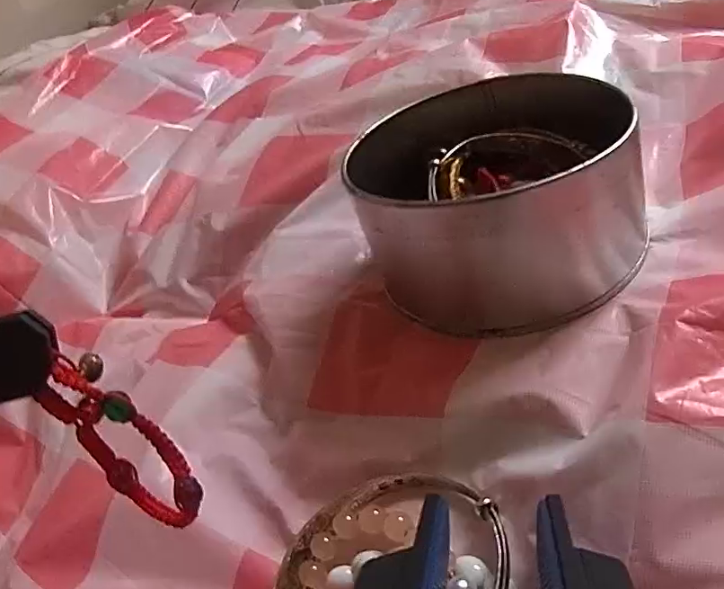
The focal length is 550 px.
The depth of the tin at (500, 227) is 14.0 centimetres.
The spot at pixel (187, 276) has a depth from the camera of 29.5 centimetres.
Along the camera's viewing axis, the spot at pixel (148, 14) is 51.6 centimetres out.
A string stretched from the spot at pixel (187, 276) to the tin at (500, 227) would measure 20.4 centimetres.
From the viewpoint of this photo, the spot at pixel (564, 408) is 12.9 centimetres away.
